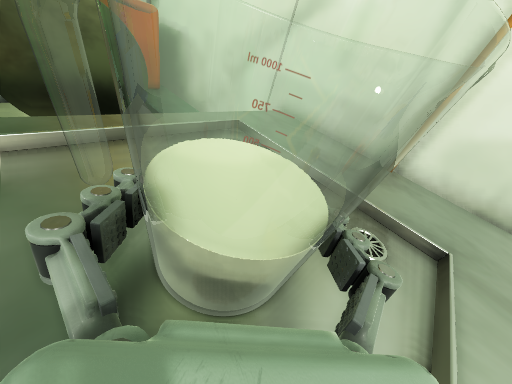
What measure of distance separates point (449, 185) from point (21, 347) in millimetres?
552

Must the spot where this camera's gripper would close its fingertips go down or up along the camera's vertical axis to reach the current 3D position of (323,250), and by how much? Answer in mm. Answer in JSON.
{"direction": "down", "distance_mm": 37}

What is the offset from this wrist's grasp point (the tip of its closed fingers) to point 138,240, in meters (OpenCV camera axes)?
(-0.072, 0.034, -0.010)

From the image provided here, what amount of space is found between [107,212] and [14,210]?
115 millimetres

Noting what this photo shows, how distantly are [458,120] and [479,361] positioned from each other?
1.190 ft

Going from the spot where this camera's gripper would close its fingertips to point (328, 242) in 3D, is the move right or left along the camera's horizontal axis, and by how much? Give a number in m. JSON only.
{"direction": "right", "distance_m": 0.057}

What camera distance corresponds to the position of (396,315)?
0.149 metres

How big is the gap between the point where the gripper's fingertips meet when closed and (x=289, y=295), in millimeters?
82

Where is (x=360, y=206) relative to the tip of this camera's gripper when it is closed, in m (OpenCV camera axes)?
(0.146, 0.018, 0.100)

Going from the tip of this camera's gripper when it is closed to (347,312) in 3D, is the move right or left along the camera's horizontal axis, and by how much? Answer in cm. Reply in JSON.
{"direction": "right", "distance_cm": 5.0}

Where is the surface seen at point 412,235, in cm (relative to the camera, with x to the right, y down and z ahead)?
(17.7, 4.9, 22.0)

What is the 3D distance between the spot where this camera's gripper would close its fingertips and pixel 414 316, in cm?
16.7

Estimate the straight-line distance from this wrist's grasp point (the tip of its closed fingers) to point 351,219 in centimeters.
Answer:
15.2

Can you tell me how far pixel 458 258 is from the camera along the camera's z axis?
0.772 ft

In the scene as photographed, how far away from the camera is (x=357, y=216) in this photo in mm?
239

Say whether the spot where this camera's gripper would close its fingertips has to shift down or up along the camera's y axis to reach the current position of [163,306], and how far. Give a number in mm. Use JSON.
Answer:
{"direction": "down", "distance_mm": 65}

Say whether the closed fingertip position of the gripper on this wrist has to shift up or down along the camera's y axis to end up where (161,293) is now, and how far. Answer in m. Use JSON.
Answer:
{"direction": "down", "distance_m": 0.060}

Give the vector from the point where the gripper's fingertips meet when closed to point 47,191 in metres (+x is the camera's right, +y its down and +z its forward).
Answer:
(-0.148, -0.001, 0.001)

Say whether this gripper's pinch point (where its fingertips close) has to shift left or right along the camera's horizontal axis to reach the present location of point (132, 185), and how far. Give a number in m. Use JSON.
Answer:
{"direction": "left", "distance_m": 0.052}

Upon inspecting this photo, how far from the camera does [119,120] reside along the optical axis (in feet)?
0.884
